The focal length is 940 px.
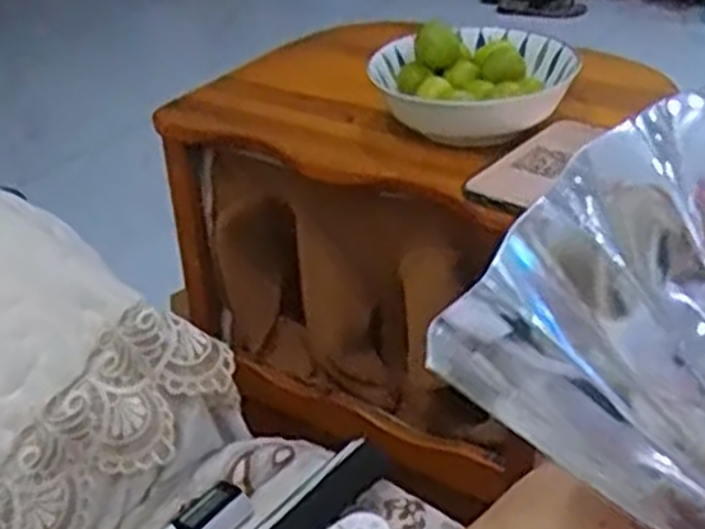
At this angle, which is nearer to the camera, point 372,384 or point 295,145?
point 295,145

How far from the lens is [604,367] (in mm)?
320

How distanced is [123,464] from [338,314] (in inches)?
13.76

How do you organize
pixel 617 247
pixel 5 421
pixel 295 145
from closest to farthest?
1. pixel 617 247
2. pixel 5 421
3. pixel 295 145

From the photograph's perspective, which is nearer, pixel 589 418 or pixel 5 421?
pixel 589 418

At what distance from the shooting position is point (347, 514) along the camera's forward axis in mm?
701

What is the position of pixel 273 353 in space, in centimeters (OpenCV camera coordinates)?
(-8.6, 9.7, 101.7)

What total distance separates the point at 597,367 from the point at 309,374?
704mm

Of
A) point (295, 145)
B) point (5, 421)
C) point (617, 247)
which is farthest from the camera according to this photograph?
point (295, 145)

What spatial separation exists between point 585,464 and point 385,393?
0.632 m

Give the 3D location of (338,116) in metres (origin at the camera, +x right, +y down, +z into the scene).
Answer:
(-0.013, -0.137, 0.871)

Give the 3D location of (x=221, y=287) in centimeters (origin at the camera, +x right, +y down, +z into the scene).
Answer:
(-14.6, 2.5, 103.9)

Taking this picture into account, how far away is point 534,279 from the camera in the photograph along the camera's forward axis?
300mm

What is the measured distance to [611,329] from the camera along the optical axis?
319 millimetres

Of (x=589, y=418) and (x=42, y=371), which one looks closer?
(x=589, y=418)

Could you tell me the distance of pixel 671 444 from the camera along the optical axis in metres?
0.328

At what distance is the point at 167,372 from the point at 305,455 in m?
0.150

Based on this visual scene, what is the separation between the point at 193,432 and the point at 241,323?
0.327 meters

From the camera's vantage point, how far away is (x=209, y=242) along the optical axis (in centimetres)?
100.6

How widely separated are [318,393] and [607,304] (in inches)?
27.77

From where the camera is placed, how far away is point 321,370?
0.990 m

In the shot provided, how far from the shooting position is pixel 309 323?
98.3 centimetres

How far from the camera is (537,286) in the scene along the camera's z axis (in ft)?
0.989
